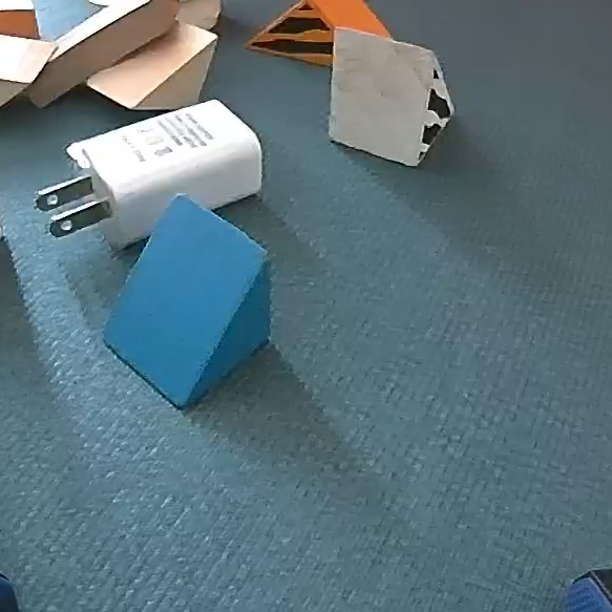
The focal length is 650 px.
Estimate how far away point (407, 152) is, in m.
0.184
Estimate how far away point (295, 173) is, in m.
0.184
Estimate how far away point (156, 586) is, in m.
0.113
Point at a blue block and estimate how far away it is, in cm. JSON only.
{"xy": [190, 314], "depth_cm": 13.5}
